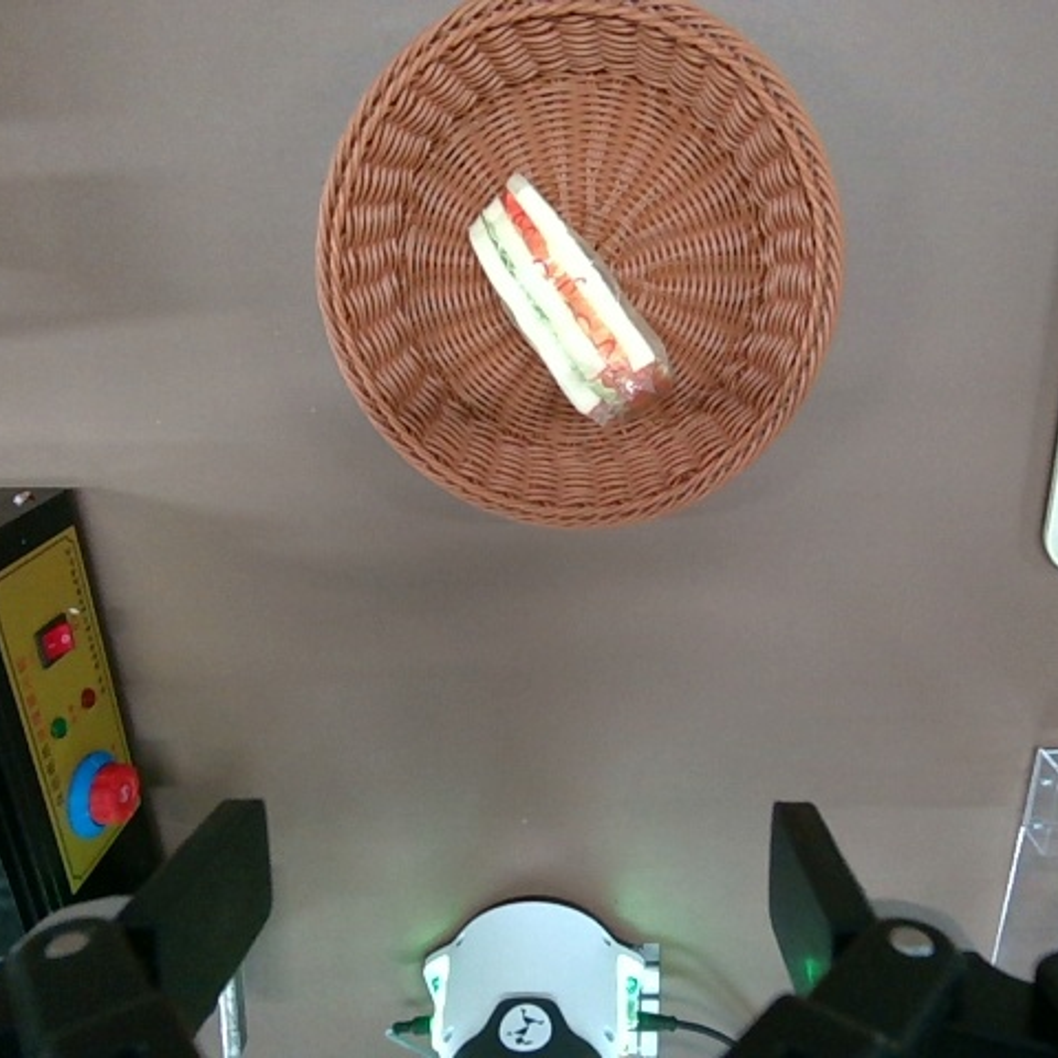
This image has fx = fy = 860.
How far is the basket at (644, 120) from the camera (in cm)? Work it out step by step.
Real span ~ 28.8 cm
Edge pixels: (318, 263), (840, 263)
Span in the image = 840 - 318 = 522 px
Distance from the camera = focal length * real span / span in the image = 860 * 28.8 / 522 = 47.4 cm
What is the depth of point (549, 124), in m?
0.483
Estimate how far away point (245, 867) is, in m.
0.140
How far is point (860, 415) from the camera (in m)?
0.559
